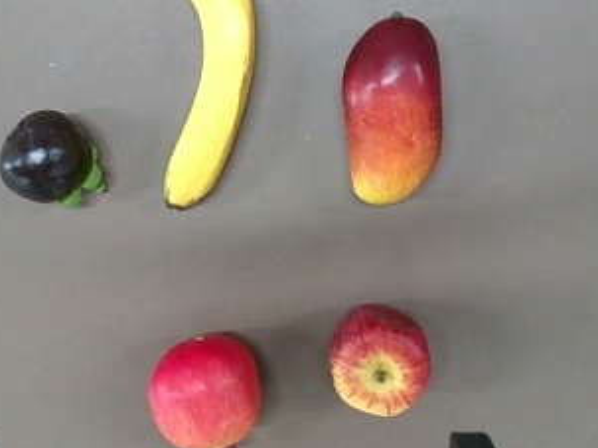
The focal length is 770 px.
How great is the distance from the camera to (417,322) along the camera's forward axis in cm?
55.8

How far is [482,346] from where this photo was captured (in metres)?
0.559

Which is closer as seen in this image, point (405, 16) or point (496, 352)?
point (405, 16)

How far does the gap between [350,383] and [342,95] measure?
19.2cm

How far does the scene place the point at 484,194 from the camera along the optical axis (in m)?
0.534

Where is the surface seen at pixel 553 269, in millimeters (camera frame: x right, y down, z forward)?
(177, 31, 542)

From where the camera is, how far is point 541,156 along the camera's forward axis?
52.5cm

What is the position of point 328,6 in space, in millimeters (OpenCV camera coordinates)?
(20, -148, 511)

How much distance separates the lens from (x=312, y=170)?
537mm

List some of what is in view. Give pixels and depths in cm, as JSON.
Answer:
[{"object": "banana", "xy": [212, 58], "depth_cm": 49.3}]

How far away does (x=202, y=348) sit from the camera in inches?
20.73

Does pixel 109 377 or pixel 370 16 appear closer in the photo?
pixel 370 16

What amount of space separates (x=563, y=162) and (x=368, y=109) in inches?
5.89

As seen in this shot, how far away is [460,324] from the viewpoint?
55.6 centimetres

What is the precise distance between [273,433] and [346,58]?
282 millimetres

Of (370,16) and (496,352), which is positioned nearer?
(370,16)

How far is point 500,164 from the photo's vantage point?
20.79 inches

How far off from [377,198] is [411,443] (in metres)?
0.198
